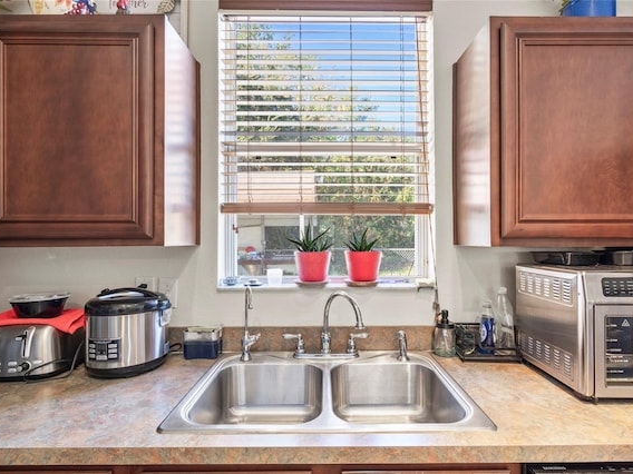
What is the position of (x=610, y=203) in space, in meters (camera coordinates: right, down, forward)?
(1.01, -0.12, 1.18)

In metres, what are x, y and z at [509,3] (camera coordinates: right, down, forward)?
(0.88, -1.06, 1.57)

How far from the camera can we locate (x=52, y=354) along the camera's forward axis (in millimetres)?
1322

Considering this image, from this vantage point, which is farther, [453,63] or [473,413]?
[453,63]

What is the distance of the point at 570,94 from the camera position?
46.5 inches

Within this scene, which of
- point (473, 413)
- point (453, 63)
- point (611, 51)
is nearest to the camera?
point (473, 413)

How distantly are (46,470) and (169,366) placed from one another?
0.53m

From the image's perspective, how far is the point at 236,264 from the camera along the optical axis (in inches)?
68.5

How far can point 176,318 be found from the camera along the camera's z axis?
1.60 metres

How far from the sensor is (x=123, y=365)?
1290 millimetres

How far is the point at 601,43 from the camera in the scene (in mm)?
1180

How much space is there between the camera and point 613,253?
4.23ft

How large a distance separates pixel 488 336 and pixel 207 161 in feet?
4.70

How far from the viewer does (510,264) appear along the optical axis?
5.12 ft

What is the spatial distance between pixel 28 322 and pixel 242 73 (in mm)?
1327

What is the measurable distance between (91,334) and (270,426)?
762 millimetres

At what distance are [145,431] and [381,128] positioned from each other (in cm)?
147

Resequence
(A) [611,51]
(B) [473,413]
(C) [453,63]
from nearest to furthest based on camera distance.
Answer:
(B) [473,413], (A) [611,51], (C) [453,63]

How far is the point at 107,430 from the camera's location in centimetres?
96

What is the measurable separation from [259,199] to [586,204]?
1.29 meters

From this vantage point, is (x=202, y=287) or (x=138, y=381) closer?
(x=138, y=381)

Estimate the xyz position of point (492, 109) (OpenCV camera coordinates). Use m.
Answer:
(0.61, -0.44, 1.20)

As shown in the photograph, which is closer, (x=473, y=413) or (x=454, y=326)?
(x=473, y=413)
